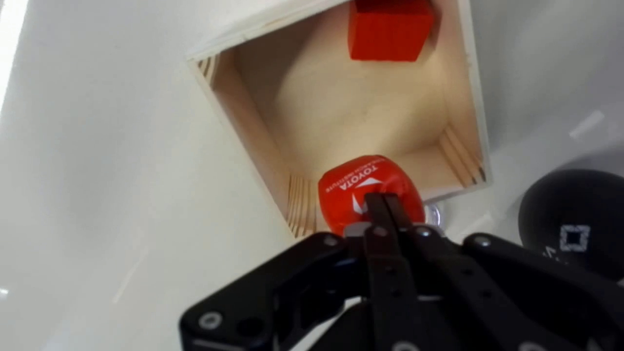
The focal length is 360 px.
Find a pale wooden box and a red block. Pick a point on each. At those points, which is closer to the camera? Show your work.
Pale wooden box: pixel (317, 108), depth ≈ 24.9 cm
Red block: pixel (391, 23), depth ≈ 18.8 cm
Comparison: 18.8 < 24.9
Closer to the camera: red block
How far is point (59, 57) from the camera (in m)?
0.231
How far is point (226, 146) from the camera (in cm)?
26.7
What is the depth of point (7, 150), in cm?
26.8
